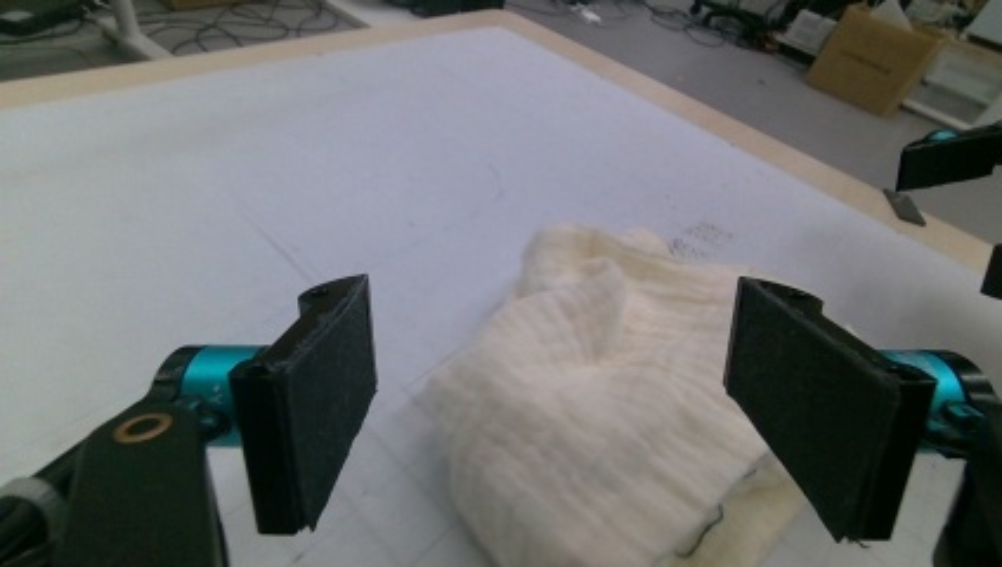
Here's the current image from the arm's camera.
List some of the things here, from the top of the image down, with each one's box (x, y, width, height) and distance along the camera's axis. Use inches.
- cardboard box: [806, 5, 139, 111], 95.6 in
- cream cloth: [430, 227, 371, 340], 5.3 in

